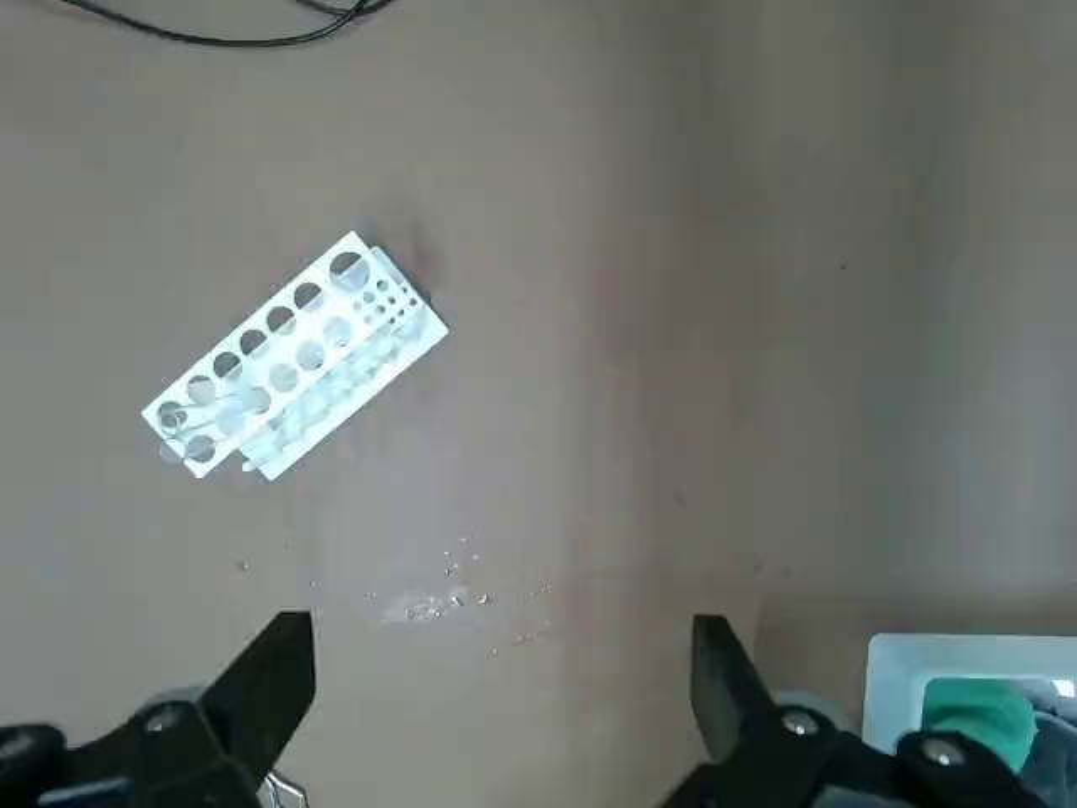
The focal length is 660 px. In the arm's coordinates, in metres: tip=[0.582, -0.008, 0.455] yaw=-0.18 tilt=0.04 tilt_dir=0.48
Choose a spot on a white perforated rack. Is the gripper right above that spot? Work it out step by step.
White perforated rack: at (323, 345)
Spot straight below the gripper: (525, 417)
Error right in the picture ≈ -0.154 m
Error up in the picture ≈ 0.068 m
Picture right, in the arm's axes = (cos(yaw), sin(yaw)) = (cos(-0.18), sin(-0.18)) = (0.984, -0.179)
Picture up, in the arm's axes = (-sin(yaw), cos(yaw)) = (0.179, 0.984)
Move = error right * picture right + error up * picture up = -0.154 * (0.984, -0.179) + 0.068 * (0.179, 0.984) = (-0.139, 0.094) m
Goal = tip + move = (0.582, -0.008) + (-0.139, 0.094) = (0.443, 0.086) m
Length of the move = sqrt((-0.139)^2 + 0.094^2) = 0.168 m
Lined up (within 0.02 m)? 0.168 >= 0.02, so no
